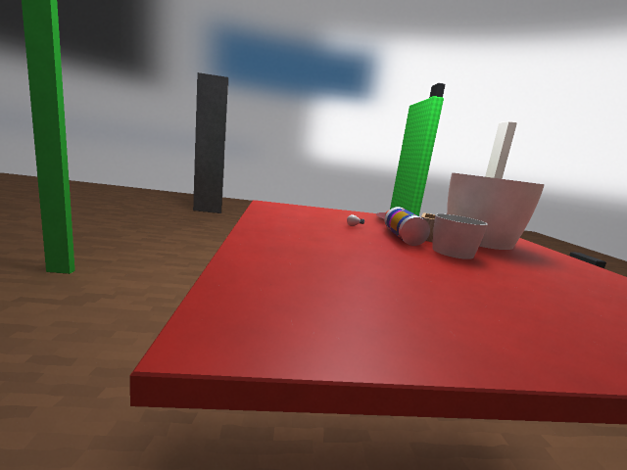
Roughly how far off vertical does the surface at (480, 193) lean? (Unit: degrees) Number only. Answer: 5
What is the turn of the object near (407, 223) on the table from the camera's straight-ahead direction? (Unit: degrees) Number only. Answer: 5
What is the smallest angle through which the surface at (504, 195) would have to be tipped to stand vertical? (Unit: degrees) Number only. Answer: 4
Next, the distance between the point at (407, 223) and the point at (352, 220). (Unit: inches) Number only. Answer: 6
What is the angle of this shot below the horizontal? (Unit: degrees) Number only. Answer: 14
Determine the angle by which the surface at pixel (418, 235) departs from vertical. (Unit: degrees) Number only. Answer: 0
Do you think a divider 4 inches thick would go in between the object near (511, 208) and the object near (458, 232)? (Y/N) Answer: N
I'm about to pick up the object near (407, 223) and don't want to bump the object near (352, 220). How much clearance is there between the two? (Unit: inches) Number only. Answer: 2
